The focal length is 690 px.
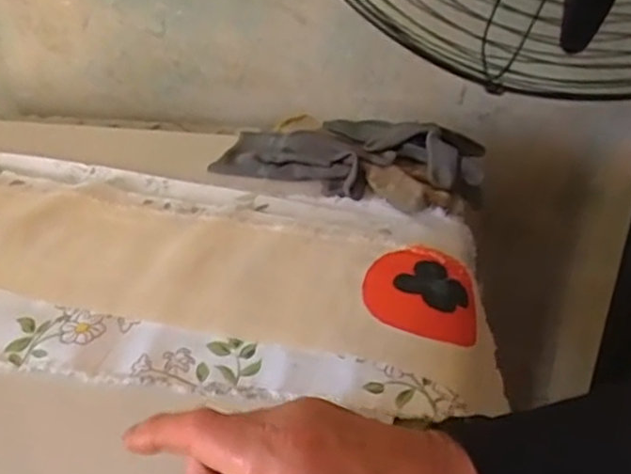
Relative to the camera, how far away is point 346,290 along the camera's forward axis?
19.09 inches

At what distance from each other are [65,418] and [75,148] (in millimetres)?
415

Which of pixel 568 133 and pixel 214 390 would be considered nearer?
pixel 214 390

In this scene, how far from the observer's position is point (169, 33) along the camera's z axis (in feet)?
2.691

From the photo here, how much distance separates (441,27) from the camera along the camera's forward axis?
582mm

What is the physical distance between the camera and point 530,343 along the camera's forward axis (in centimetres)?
95.7

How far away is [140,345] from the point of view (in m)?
0.451

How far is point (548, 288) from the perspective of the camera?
889 millimetres

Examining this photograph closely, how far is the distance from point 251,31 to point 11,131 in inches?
11.42

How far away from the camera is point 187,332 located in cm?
45.5

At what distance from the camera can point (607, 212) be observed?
81.6 cm

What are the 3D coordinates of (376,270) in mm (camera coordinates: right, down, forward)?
(45, 24, 501)

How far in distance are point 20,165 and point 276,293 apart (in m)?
0.331

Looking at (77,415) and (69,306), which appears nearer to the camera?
(77,415)

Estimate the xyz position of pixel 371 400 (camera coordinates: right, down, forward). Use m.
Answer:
(0.033, 0.095, 0.405)

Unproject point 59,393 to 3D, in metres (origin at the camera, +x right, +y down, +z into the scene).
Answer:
(-0.156, 0.096, 0.427)

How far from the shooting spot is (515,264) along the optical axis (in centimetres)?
88.5

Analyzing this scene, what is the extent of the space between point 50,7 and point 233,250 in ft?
1.612

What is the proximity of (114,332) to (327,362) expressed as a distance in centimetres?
14.7

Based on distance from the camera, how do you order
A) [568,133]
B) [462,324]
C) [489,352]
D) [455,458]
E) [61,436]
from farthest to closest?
[568,133], [489,352], [462,324], [61,436], [455,458]

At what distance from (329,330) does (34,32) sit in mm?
627

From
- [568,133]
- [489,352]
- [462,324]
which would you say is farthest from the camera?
[568,133]
